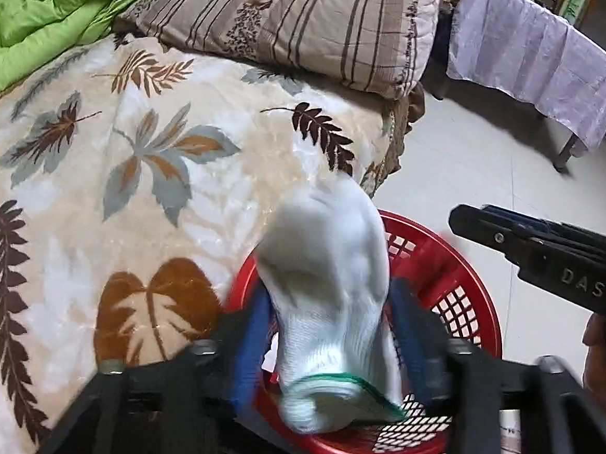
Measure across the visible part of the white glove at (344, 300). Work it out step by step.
True size ≈ 3.7 cm
Opposite edges: (274, 311), (387, 294)
Size in the image = √((387 - 274)² + (311 - 294)²) = 114 px
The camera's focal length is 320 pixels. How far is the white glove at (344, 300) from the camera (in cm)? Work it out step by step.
Depth = focal length × true size / size in the image = 320 × 3.7 / 114 = 10.4 cm
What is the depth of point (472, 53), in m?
1.44
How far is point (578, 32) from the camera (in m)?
1.08
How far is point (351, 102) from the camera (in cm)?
43.2
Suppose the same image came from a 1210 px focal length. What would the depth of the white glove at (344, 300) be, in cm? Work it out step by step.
Depth = focal length × true size / size in the image = 1210 × 3.7 / 114 = 39.3 cm
